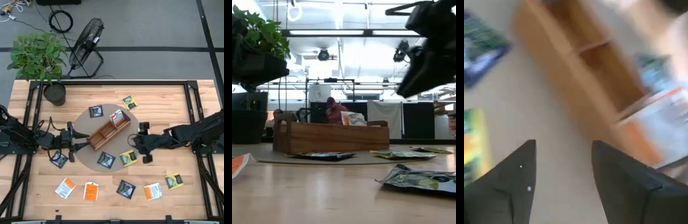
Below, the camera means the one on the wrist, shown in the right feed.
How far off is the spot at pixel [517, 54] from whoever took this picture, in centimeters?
24 centimeters, roughly.
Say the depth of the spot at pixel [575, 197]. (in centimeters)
It's about 21 centimeters away.
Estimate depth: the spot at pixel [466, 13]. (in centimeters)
I'd say 22 centimeters.
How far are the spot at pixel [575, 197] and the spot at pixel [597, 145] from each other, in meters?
That's roughly 0.13 meters.
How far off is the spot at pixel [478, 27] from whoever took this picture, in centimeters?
The camera is 22 centimeters from the spot at pixel [478, 27].
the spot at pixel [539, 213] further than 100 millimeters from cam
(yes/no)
yes
